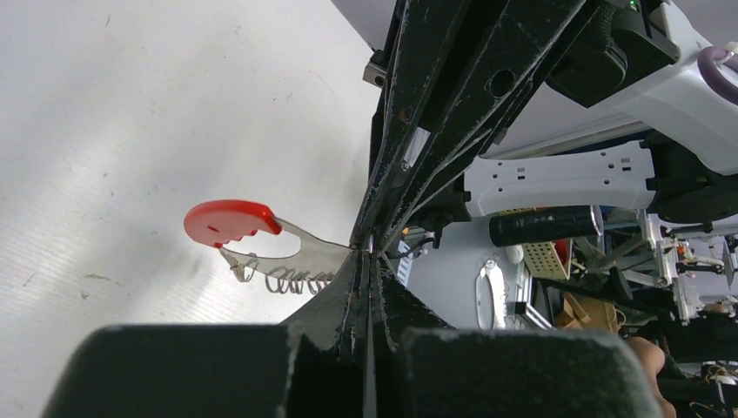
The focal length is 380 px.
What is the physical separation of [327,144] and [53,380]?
0.367 meters

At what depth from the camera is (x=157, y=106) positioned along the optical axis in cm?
36.0

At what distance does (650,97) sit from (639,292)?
137.85 inches

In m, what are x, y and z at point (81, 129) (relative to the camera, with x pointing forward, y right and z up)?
(0.312, -0.245, 0.069)

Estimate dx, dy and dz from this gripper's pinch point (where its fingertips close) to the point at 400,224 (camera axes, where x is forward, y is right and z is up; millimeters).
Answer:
(4, 12, 14)

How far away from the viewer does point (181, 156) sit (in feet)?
1.209

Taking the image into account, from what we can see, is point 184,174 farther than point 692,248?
No

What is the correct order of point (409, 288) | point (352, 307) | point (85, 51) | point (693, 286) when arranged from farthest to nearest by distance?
point (693, 286), point (409, 288), point (85, 51), point (352, 307)

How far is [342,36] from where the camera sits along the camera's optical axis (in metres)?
0.582

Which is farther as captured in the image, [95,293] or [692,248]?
[692,248]

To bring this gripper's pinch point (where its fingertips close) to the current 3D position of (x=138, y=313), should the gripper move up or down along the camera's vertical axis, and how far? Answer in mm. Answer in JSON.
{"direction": "down", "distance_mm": 68}

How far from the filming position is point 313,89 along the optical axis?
1.693 feet

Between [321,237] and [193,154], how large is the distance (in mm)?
178

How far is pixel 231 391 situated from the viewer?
0.030 m

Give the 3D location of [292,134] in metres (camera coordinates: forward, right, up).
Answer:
(0.476, -0.102, 0.098)

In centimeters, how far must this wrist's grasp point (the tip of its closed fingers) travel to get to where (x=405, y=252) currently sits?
44.1

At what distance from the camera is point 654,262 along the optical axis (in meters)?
3.063

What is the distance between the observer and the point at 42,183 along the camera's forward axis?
28.7 cm

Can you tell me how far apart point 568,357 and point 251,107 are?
0.456 metres

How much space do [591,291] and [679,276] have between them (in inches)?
29.92

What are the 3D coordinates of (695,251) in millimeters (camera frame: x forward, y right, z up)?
(3119, 2691, -324)

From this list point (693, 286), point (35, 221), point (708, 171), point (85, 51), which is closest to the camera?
point (35, 221)

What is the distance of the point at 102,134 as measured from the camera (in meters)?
0.322

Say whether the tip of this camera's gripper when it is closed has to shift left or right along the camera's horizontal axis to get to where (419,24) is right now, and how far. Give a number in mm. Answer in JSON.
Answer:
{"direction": "right", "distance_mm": 18}

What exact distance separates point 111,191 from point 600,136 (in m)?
0.747

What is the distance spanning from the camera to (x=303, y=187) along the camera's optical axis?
472mm

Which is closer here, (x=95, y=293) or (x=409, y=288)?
(x=95, y=293)
